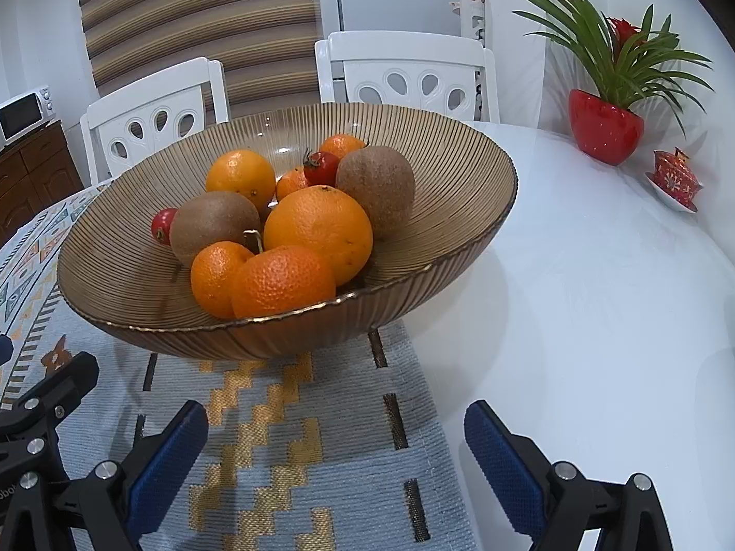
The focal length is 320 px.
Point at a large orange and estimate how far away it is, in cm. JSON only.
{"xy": [319, 234], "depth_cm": 15.1}
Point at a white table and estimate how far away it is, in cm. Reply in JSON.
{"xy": [593, 304], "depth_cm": 16.5}
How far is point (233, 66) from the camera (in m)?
1.209
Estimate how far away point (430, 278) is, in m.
0.089
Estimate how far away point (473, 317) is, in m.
0.170
